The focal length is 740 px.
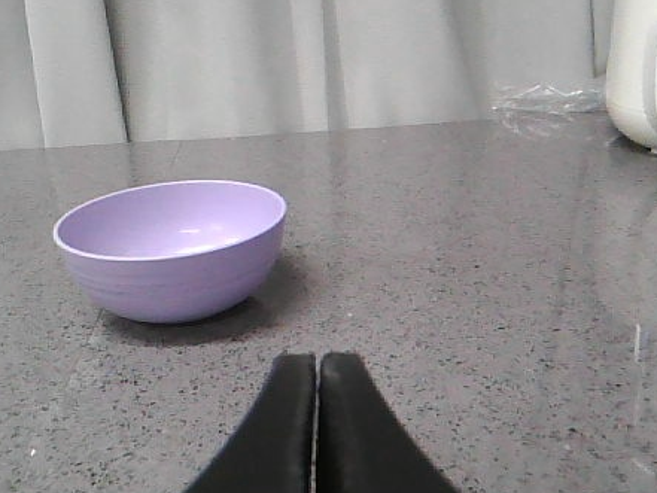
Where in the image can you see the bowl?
(170, 249)

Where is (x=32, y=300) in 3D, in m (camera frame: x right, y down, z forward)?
(-0.186, 0.034, 0.467)

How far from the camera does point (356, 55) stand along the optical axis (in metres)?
0.861

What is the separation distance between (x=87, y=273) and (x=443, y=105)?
23.05 inches

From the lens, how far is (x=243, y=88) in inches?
33.63

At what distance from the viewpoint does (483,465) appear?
0.998ft

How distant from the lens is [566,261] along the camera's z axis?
486mm

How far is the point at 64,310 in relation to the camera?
45.1 centimetres

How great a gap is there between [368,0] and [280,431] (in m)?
0.806

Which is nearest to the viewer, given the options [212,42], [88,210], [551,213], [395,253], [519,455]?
[519,455]

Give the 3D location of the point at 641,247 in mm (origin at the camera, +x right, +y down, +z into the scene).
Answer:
(209, 1, 501)

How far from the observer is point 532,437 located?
320mm

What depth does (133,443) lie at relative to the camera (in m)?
0.327

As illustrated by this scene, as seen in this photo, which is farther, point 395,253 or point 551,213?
point 551,213

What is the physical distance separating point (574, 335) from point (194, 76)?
58.9cm

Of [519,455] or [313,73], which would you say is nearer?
[519,455]

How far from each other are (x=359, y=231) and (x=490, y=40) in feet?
1.409

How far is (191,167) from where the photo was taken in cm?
74.3
